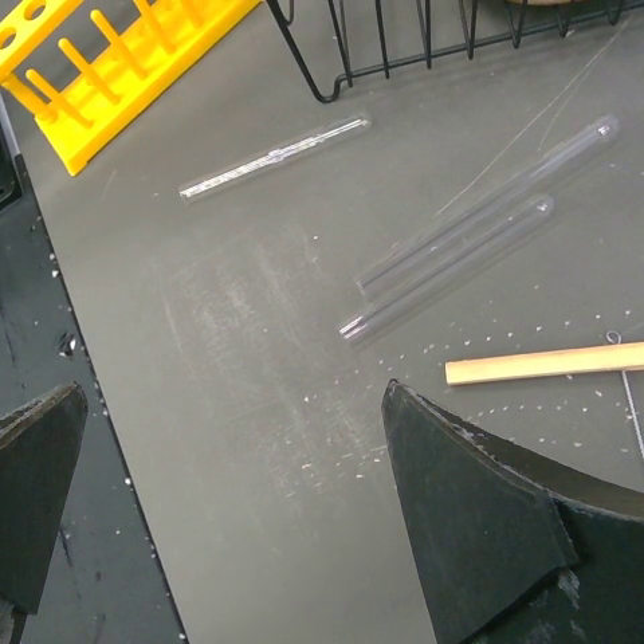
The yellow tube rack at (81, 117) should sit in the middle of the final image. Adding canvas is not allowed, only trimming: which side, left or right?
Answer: right
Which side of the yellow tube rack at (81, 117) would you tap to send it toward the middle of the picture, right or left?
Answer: left
